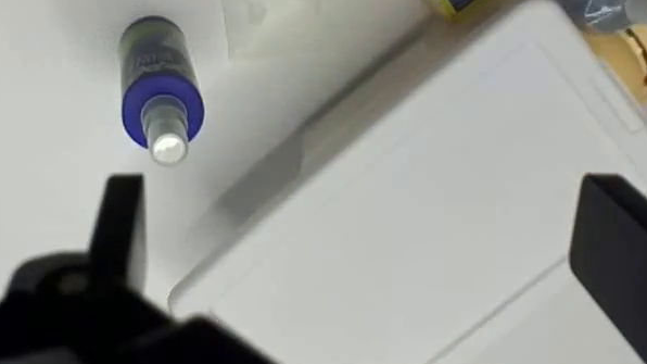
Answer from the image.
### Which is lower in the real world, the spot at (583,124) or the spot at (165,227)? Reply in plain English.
The spot at (165,227) is lower.

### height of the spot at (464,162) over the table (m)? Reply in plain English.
Its height is 0.125 m.

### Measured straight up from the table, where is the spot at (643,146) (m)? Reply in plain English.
Its height is 0.132 m.

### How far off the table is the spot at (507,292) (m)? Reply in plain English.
It's 0.132 m up.

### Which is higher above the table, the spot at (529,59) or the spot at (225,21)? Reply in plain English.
The spot at (529,59) is higher.

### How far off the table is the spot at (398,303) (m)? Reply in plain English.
Its height is 0.129 m.

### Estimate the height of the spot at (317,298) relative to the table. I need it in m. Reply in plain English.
It's 0.128 m up.

